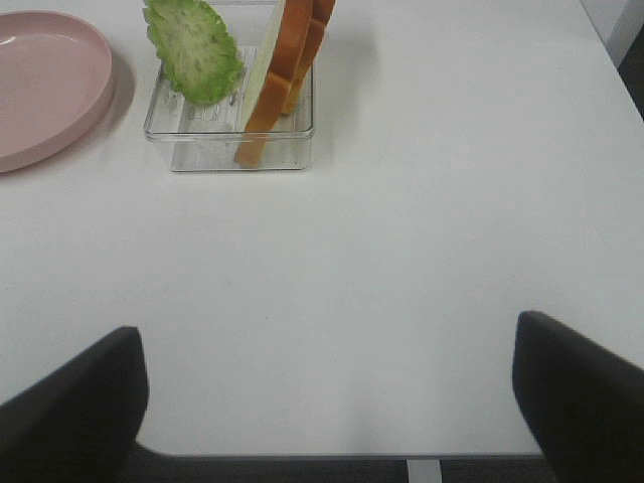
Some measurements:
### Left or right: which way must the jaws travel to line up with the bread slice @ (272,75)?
My answer: left.

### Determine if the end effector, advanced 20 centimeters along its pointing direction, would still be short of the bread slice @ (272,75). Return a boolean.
true

